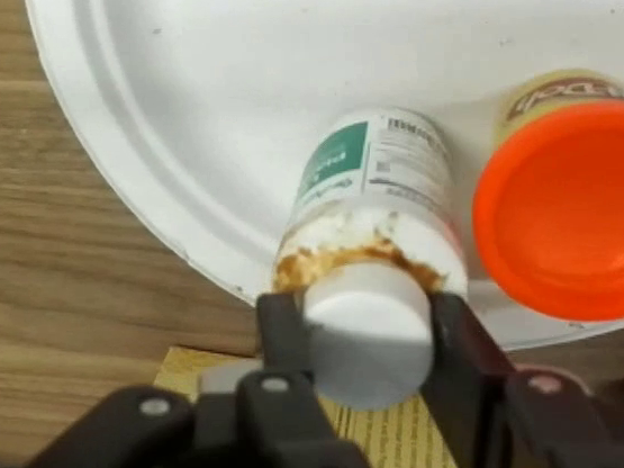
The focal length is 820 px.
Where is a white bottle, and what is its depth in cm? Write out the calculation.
Pixel: (372, 252)
Endpoints: (287, 229), (466, 286)
Size in pixels = √((466 − 287)² + (286 − 229)²) = 188 px
Real size ≈ 3.9 cm
Depth = focal length × real size ÷ size in pixels = 820 × 3.9 ÷ 188 = 17.0 cm
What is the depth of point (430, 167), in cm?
20.0
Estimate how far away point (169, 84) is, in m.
0.244
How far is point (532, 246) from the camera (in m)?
0.187
